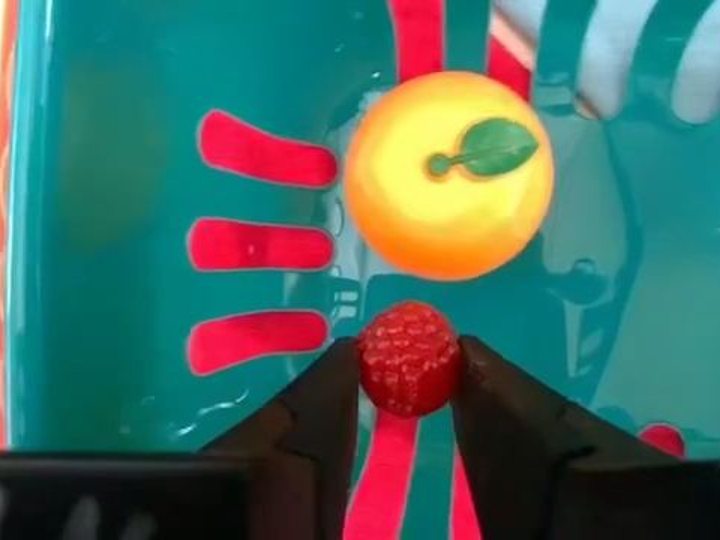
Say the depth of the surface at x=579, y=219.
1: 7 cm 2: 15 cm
2

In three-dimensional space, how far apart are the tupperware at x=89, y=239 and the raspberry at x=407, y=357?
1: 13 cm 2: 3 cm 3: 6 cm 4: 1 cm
3

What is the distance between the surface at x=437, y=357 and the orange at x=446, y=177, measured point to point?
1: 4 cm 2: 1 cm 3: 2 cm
1

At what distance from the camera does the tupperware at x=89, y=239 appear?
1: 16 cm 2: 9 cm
2

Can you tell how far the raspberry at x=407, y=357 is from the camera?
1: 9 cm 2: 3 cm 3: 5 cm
1

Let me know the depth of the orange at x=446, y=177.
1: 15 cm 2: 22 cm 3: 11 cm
3

